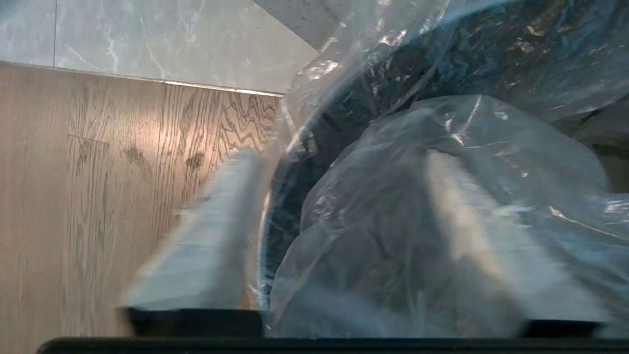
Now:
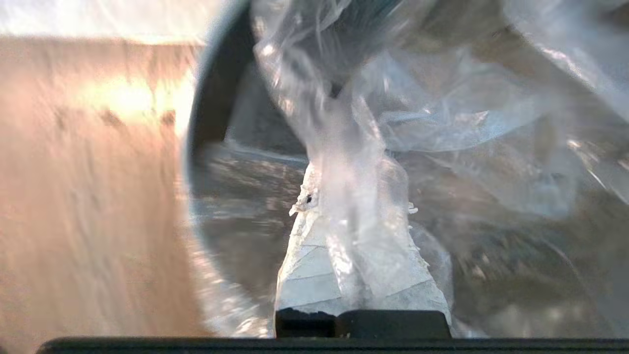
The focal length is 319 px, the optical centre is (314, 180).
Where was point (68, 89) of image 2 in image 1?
[98, 122]
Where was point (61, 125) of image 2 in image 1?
[83, 156]
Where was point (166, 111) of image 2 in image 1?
[193, 154]
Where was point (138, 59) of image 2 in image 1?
[175, 101]
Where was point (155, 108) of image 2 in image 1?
[183, 150]
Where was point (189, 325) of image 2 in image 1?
out of view
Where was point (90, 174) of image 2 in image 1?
[102, 208]
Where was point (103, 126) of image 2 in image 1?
[125, 160]
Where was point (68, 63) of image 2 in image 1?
[104, 98]
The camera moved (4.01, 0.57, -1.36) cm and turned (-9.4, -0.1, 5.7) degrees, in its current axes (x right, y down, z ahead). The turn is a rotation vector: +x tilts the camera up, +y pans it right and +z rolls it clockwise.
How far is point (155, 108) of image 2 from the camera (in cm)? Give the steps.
In image 1: (183, 150)
Lens distortion: small
Without the rotation = (183, 150) rotated by (9.4, 0.1, -5.7) degrees = (175, 110)
Disparity in x = 175 - 155 = 20 px
Pixels from centre = 175 - 314 = -139 px
Depth = (focal length * move right - pixels from centre * move ahead) / disparity = (319 * 4.01 - (-139) * (-1.36)) / 20 = (1279.19 - 189.04) / 20 = 1090.15 / 20 = 54.5 cm
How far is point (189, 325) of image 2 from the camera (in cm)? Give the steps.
In image 1: out of view, so can't triangulate
Depth ≈ 64.2 cm
